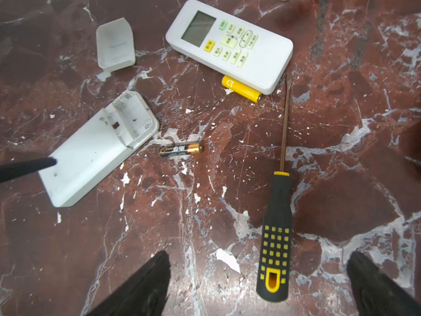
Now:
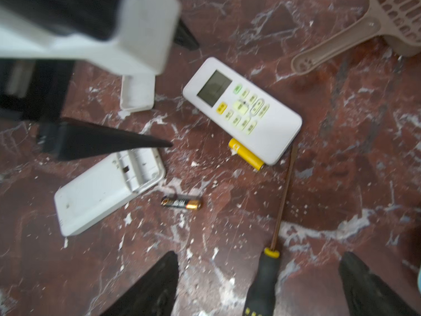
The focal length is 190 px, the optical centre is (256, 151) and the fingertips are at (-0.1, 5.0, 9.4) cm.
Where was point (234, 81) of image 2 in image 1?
[218, 18]
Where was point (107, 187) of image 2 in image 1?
[97, 145]
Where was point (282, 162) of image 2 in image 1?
[278, 91]
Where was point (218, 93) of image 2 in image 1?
[203, 33]
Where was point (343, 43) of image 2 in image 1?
out of view
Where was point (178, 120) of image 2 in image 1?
[165, 71]
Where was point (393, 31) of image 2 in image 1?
out of view
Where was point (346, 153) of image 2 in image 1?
[339, 71]
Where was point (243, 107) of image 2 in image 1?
[231, 41]
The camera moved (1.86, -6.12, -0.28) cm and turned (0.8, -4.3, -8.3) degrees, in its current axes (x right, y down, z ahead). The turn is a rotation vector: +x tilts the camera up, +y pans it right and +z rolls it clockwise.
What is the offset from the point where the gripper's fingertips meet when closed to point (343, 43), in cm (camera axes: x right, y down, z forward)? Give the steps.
Same point in image 1: out of view, so can't triangulate
Depth ≈ 19.1 cm
Right of the camera ≈ 8.7 cm
Down from the camera ≈ -10.3 cm
Offset = (right, down, depth) − fingertips = (8.7, -10.3, 19.1) − (-0.1, 5.0, 9.4) = (8.8, -15.3, 9.7) cm
Between the fingers? no
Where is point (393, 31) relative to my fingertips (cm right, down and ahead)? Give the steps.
Same point in image 1: out of view, so can't triangulate
Depth ≈ 18.2 cm
Right of the camera ≈ 13.2 cm
Down from the camera ≈ -10.9 cm
Offset = (right, down, depth) − fingertips = (13.2, -10.9, 18.2) − (-0.1, 5.0, 9.4) = (13.3, -15.9, 8.8) cm
Between the fingers? no
